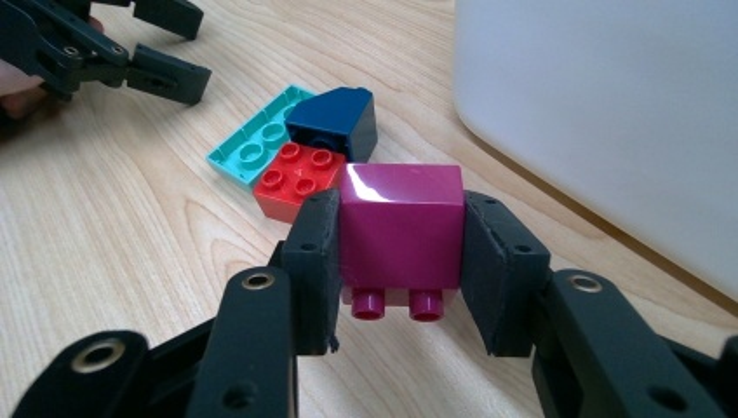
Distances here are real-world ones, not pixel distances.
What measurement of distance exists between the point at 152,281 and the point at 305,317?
0.12m

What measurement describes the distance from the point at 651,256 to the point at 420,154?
10.6cm

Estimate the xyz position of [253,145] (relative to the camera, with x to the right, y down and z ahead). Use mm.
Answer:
(-57, -32, 189)

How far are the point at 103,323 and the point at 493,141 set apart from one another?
185 millimetres

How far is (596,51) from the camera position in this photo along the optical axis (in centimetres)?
10.8

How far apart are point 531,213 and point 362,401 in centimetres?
10.3

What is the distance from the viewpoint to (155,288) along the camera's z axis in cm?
16.2

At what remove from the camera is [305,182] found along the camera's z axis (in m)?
0.16

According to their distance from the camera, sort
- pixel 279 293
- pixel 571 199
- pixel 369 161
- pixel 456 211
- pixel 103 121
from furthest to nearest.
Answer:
pixel 103 121
pixel 369 161
pixel 571 199
pixel 456 211
pixel 279 293

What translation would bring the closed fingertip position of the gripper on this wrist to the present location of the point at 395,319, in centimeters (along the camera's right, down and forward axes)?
(0.2, 3.5, 3.1)

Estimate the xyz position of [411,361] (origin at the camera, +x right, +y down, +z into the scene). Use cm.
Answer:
(1.6, 5.4, 13.4)

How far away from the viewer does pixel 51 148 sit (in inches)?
8.79

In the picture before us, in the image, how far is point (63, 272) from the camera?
172mm

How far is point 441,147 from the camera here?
0.625 feet

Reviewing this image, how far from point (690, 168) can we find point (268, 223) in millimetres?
155

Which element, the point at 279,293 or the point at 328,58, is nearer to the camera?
the point at 279,293

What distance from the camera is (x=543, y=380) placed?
2.74 inches

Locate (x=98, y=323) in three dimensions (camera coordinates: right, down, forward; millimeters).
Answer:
(-112, 47, 156)

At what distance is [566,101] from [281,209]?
0.12 meters

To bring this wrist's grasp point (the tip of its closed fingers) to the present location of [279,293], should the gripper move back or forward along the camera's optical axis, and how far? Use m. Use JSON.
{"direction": "back", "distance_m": 0.045}

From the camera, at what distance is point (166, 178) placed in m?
0.20

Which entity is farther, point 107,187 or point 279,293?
point 107,187

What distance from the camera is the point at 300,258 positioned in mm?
75

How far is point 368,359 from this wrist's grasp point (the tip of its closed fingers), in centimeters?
5.4

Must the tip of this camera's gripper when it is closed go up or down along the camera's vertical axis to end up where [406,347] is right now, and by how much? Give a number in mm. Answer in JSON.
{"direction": "down", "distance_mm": 44}

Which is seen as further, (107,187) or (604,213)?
(107,187)

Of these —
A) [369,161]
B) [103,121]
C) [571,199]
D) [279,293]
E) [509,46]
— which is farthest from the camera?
[103,121]
